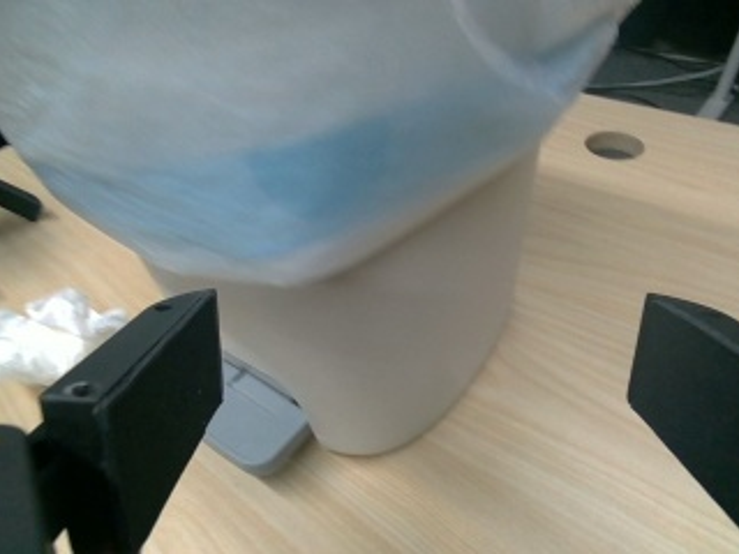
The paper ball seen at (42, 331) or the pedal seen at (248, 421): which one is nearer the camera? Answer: The pedal.
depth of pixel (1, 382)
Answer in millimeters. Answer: 316 millimeters.
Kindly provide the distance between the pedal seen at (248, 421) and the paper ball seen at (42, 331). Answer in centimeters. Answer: 14.2 centimeters.
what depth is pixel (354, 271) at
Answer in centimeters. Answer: 16.6 centimeters.
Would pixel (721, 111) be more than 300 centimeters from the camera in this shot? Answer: No.
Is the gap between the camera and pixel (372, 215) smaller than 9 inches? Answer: Yes.
